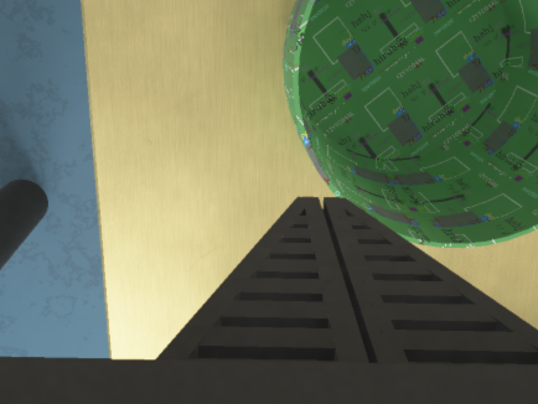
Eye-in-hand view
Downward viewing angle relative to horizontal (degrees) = 69
